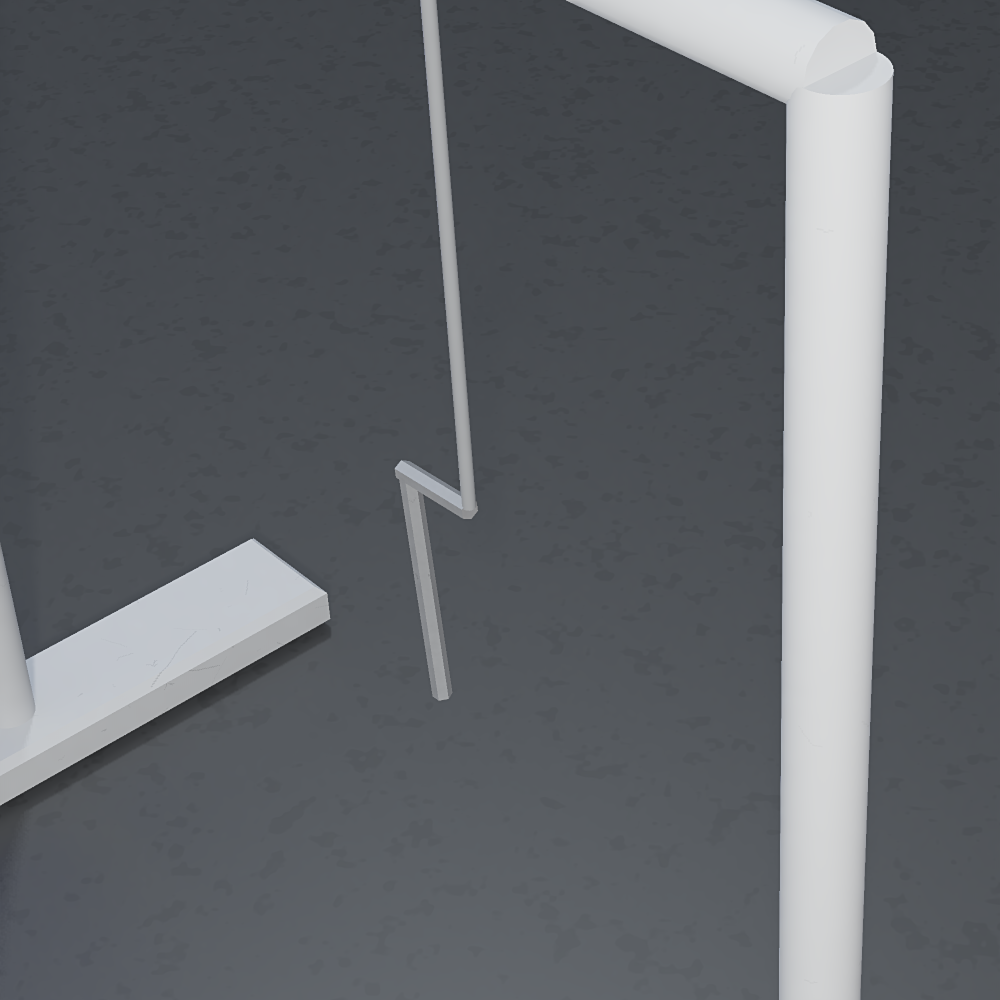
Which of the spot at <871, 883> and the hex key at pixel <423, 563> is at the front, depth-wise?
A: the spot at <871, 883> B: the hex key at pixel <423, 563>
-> B
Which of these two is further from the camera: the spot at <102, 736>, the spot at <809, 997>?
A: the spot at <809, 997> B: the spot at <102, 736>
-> B
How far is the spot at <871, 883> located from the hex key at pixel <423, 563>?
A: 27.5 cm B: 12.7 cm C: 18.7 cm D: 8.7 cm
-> C
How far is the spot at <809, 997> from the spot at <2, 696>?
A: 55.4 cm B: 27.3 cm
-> B
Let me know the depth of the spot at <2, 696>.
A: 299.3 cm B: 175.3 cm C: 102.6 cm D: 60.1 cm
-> D
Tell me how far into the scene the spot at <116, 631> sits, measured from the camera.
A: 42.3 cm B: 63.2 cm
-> B
